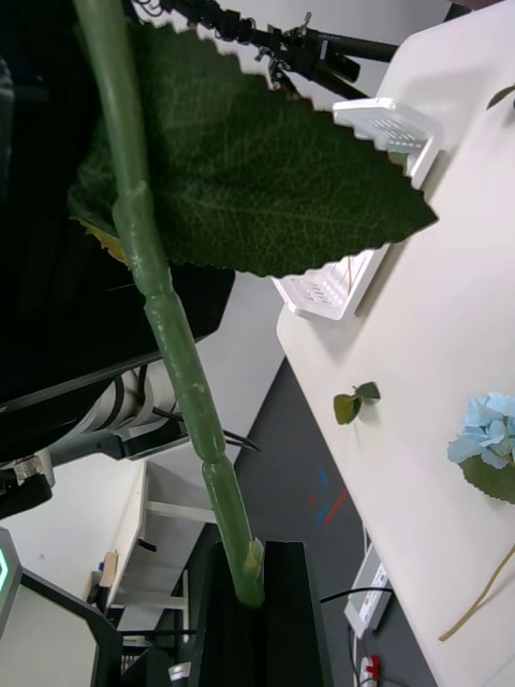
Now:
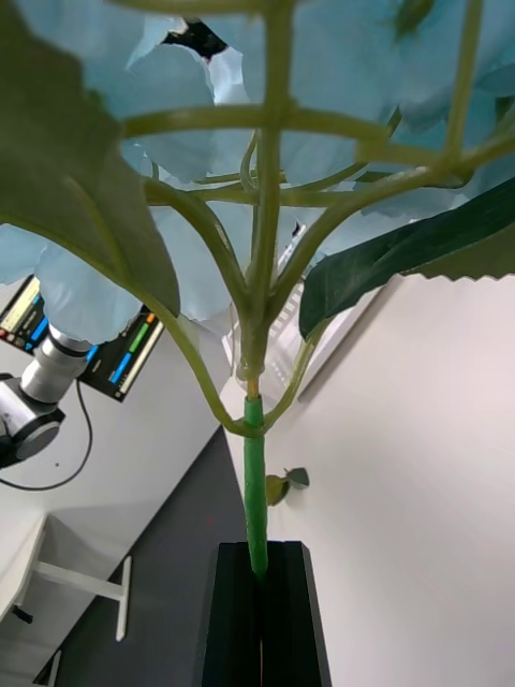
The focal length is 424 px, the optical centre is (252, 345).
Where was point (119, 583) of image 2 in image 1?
hidden
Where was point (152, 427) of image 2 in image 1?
[221, 368]
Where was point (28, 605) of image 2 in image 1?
[150, 538]
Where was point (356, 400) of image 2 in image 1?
[416, 304]
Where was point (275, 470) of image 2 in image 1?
[343, 389]
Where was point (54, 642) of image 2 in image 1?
[179, 563]
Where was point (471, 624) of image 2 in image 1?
out of view
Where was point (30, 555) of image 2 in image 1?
[141, 497]
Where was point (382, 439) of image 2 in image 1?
[450, 339]
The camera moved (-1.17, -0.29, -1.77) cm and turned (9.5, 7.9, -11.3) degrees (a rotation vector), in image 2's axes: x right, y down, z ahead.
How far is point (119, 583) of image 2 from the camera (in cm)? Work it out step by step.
In image 1: hidden, so can't triangulate
Depth by eye ≈ 293.3 cm
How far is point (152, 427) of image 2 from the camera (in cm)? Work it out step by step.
In image 1: (221, 368)
Lens distortion: small
With the camera's turn undone = (221, 368) rotated by (-9.5, -7.9, 11.3) degrees = (149, 428)
Parallax in x = 149 − 152 = -3 px, too small to triangulate
Depth by eye ≈ 275.3 cm
